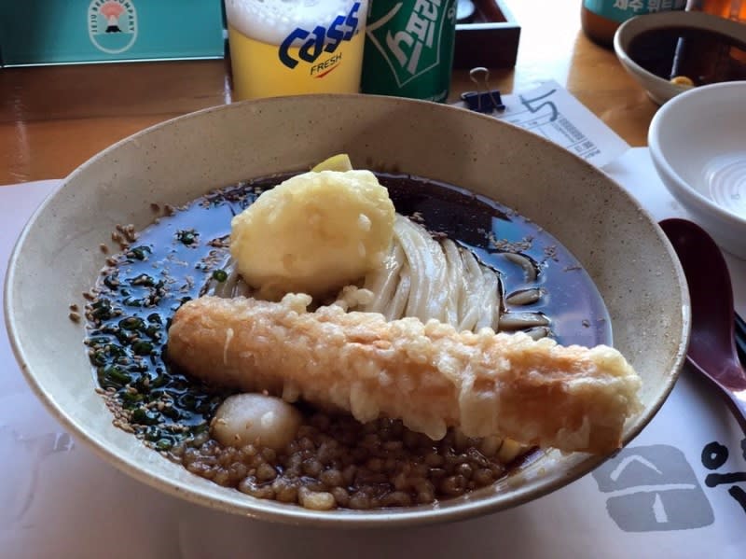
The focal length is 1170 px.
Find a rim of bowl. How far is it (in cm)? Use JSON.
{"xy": [306, 514], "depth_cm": 31.9}
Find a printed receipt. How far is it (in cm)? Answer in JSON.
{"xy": [561, 121], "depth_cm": 54.7}
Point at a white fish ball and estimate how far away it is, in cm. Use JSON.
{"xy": [255, 421], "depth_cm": 35.8}
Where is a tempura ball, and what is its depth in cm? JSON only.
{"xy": [312, 232], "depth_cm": 40.0}
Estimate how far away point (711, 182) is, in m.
0.509
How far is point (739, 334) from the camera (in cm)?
42.9
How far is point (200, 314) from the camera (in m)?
0.381
